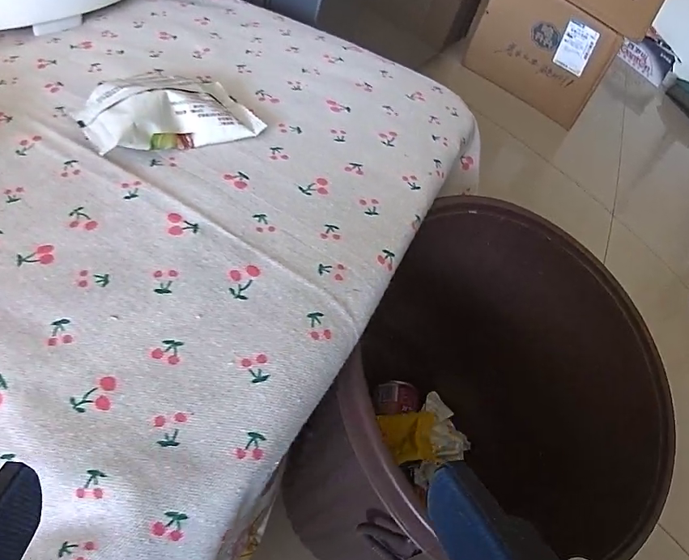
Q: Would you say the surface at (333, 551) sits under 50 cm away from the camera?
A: Yes.
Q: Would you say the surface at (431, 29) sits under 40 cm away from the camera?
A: No.
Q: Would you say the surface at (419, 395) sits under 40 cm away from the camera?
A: No.
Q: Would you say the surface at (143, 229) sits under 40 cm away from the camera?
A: Yes.
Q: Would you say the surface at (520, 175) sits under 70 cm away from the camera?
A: No.
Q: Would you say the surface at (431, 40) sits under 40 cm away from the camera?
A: No.
